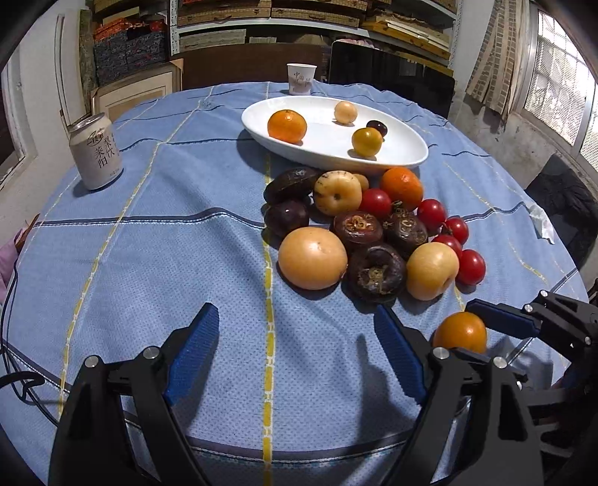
Looking at this photo, is the point at [492, 220] or the point at [141, 93] farther from where the picture was taken? -> the point at [141, 93]
Say whether the point at [358, 385] sits closer to the lens than the point at [243, 162] does. -> yes
Which would the camera see as farther away: the point at [271, 436] or the point at [197, 138]? -> the point at [197, 138]
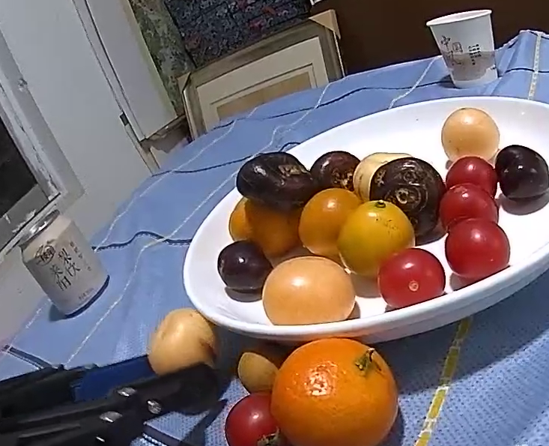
Looking at this photo, is the point at [162, 41] or the point at [47, 313] farther from where the picture was taken? -> the point at [162, 41]
Say whether the point at [167, 249] sits closer to the lens than the point at [352, 429] does. -> no
Which would the camera see as farther away: the point at [433, 346] or the point at [258, 126]? -> the point at [258, 126]
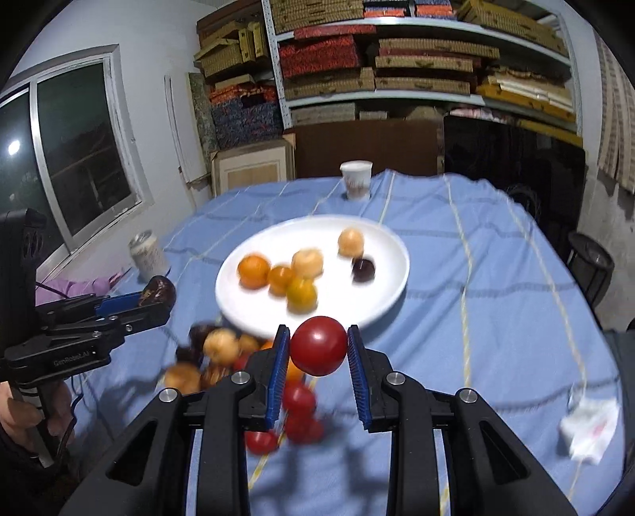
Looking at this photo, is the point at [459, 385] or the point at [313, 210] farther from where the picture was taken? -> the point at [313, 210]
Say whether the point at [175, 190] sits closer to the lens than the point at [208, 302] does. -> no
Which would the camera see as farther away: the point at [360, 376] or the point at [328, 278]? -> the point at [328, 278]
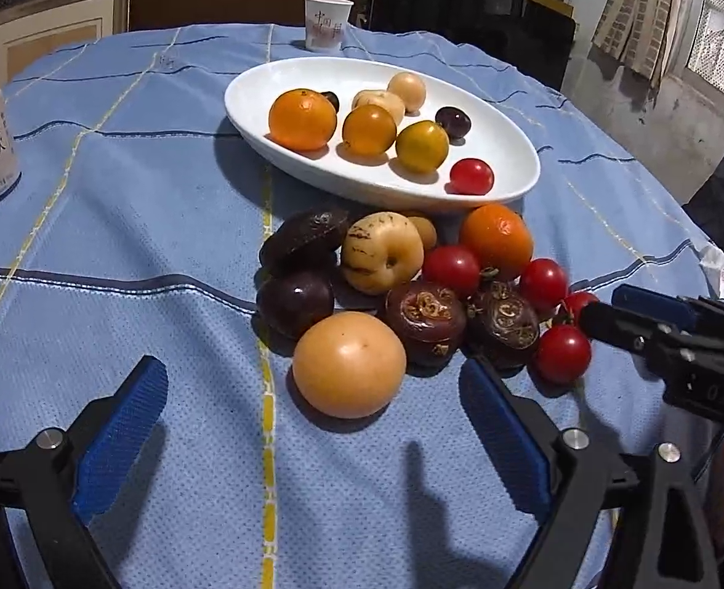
Looking at this photo, is the point at [420, 512] or the point at [517, 85] farther from where the picture was taken? -> the point at [517, 85]
Say whether the point at [395, 495] sits closer to the lens than the point at [189, 27] does. -> yes
Which would the camera see as farther away: the point at [431, 243] or the point at [422, 333]? -> the point at [431, 243]
